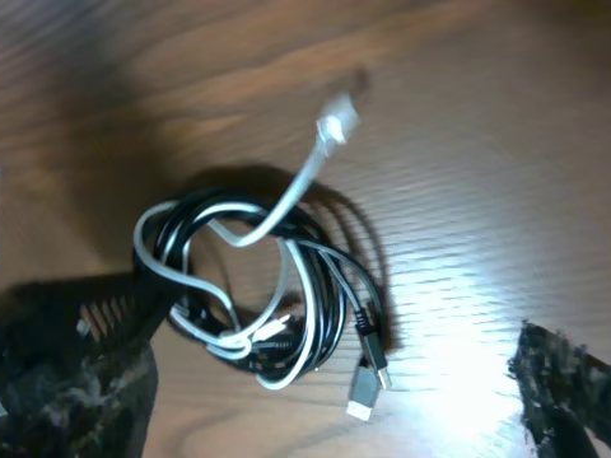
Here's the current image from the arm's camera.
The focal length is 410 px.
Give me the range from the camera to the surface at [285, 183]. 21.7 cm
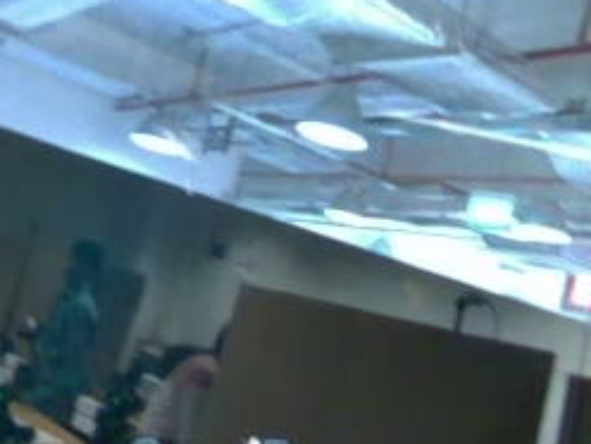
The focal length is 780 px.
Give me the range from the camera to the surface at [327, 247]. 84.3 cm
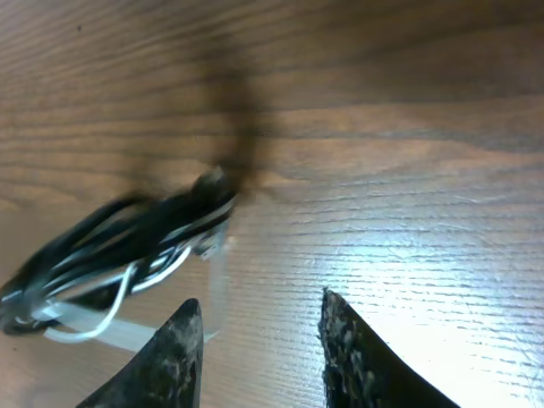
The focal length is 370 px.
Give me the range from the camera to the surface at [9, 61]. 27.9 cm
